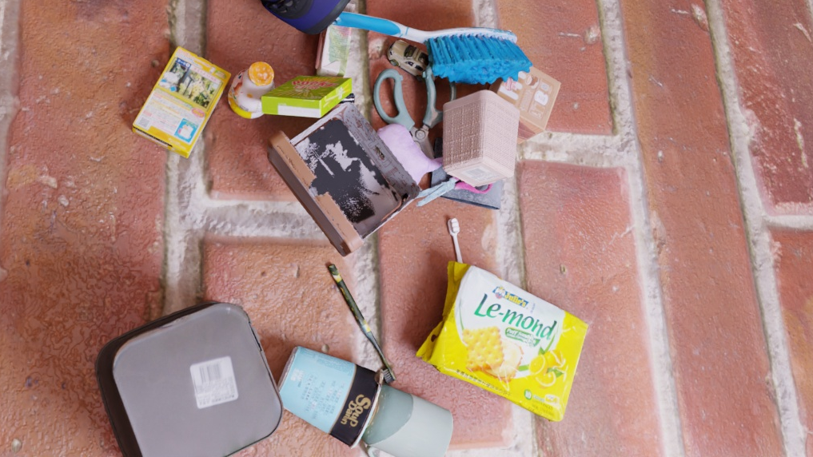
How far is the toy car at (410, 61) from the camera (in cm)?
116.8
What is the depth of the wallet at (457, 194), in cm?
115.2
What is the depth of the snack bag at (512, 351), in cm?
105.9
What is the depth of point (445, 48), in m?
1.071
